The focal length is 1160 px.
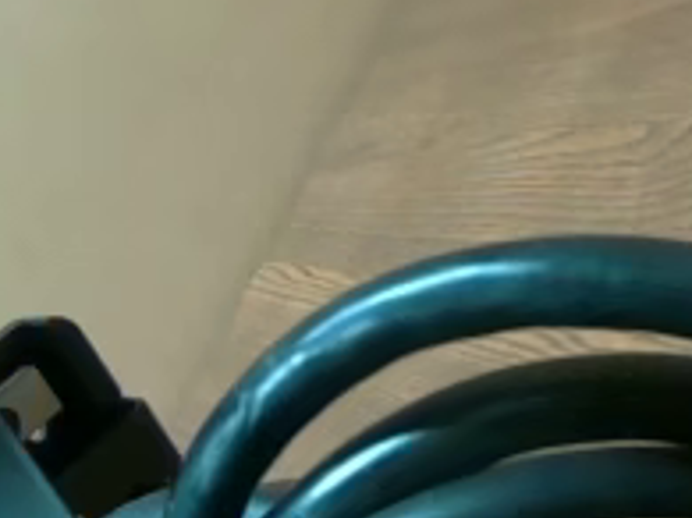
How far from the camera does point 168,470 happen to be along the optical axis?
0.195 m

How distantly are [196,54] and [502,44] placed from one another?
30.8cm

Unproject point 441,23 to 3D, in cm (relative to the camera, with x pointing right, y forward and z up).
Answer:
(8.1, 99.7, 20.4)

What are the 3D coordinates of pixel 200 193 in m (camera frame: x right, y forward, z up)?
(-0.135, 1.054, 0.061)

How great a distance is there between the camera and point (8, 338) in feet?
0.611

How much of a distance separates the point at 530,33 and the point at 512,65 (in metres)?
0.028

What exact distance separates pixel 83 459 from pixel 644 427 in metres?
0.127

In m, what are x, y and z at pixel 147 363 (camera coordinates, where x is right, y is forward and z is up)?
(-0.182, 1.041, -0.094)

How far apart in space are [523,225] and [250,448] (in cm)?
63.8

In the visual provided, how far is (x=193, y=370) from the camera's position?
1053 millimetres

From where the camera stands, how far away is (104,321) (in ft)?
3.358

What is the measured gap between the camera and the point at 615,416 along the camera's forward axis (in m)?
0.079

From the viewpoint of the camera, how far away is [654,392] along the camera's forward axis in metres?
0.078

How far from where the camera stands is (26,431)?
0.588ft

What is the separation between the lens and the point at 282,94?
3.539ft

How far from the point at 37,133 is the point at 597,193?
0.534m

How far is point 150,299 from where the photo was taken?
1042 millimetres

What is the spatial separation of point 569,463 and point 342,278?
2.666 feet
